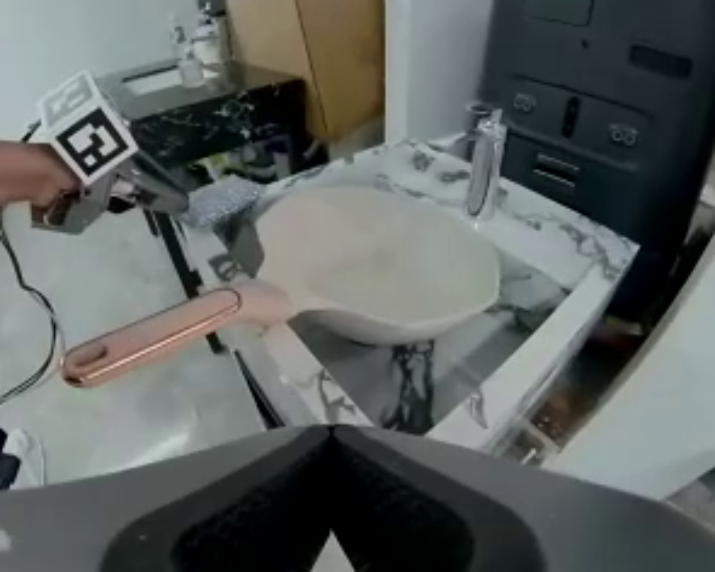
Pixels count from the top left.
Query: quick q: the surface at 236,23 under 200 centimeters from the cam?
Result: Yes
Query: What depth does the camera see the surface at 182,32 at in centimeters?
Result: 131
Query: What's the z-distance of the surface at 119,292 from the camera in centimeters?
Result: 151
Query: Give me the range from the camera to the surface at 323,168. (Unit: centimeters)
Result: 59
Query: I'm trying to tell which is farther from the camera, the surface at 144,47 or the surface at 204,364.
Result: surface at 144,47
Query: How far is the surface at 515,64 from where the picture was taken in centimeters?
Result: 70
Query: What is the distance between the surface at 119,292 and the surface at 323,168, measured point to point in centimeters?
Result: 141
